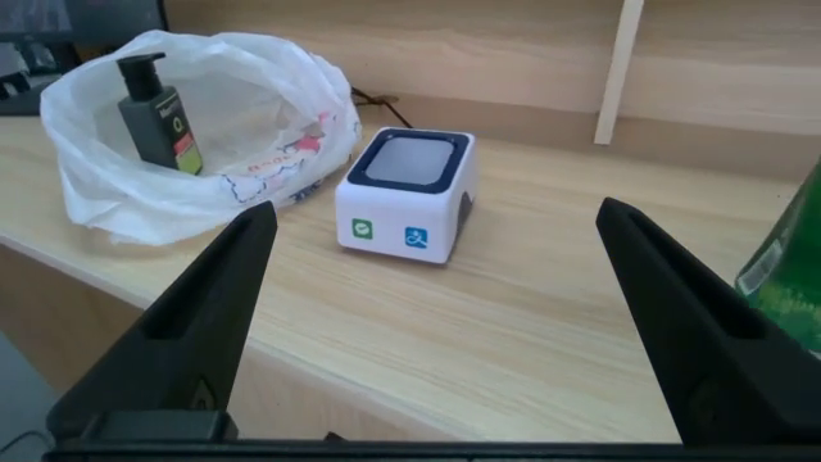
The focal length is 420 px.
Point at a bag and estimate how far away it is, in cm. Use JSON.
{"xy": [263, 91], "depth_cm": 54.2}
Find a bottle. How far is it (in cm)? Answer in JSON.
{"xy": [152, 111], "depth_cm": 41.2}
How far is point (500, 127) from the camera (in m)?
0.533
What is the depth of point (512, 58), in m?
0.574
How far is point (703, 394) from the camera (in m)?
0.078
